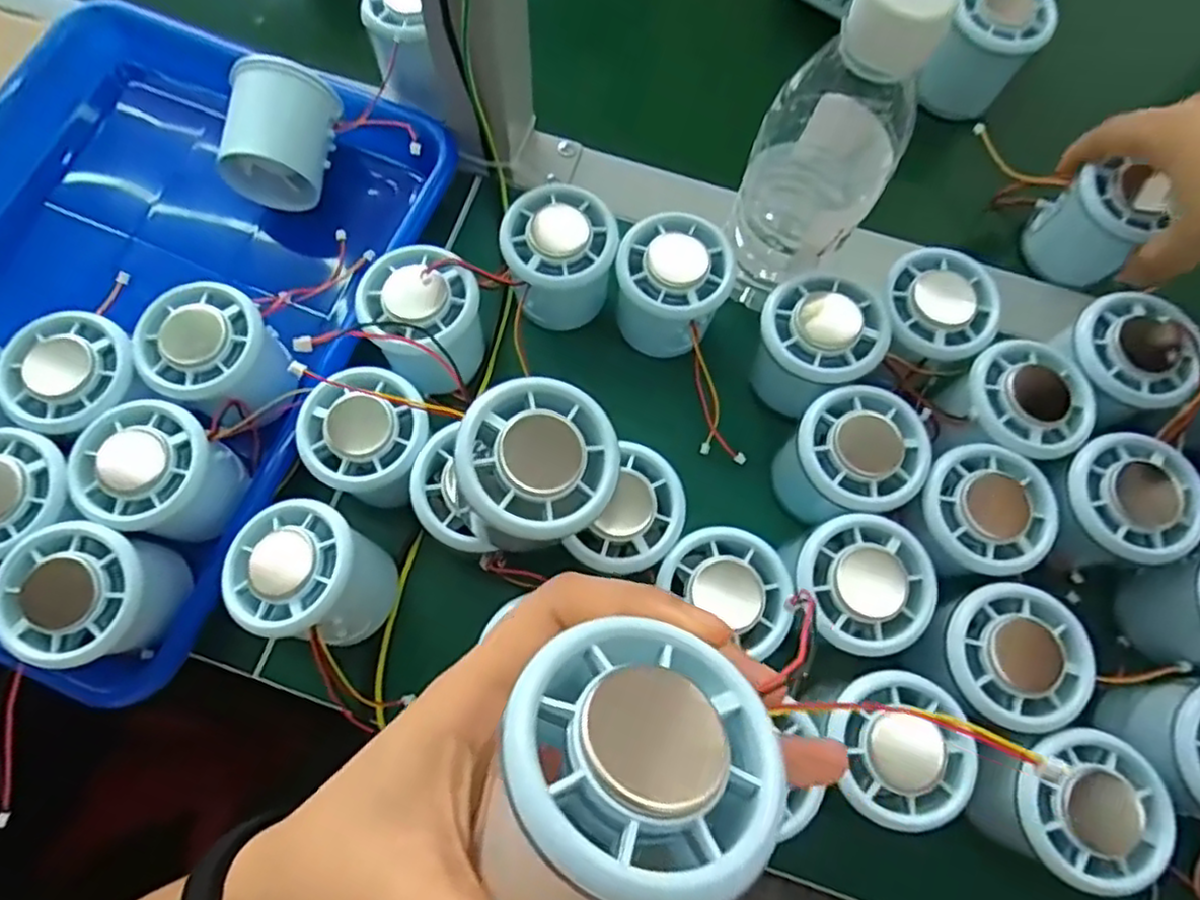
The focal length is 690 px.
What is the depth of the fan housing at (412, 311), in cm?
34.6
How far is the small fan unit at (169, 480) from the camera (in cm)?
31.1
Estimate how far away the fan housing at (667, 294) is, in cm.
35.8
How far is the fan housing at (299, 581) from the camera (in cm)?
30.5
